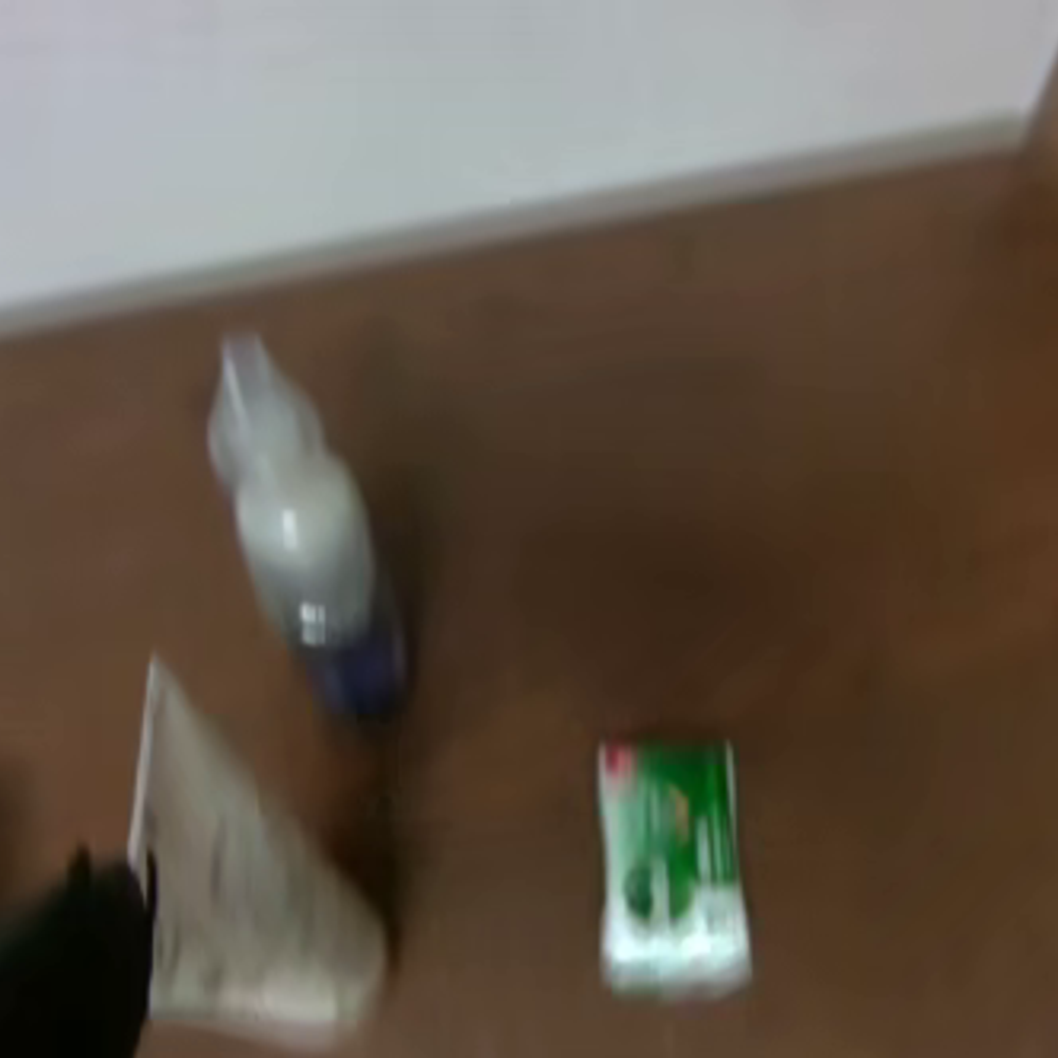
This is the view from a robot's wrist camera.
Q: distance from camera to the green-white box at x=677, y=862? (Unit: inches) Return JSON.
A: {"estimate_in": 16.0}
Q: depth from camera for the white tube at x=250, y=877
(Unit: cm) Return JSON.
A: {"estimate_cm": 27.4}
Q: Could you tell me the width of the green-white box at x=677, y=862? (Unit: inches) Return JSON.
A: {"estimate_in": 2.1}
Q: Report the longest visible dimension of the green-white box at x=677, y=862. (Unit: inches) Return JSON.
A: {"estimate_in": 3.9}
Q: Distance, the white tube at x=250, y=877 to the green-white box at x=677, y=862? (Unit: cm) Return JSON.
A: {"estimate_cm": 18.0}
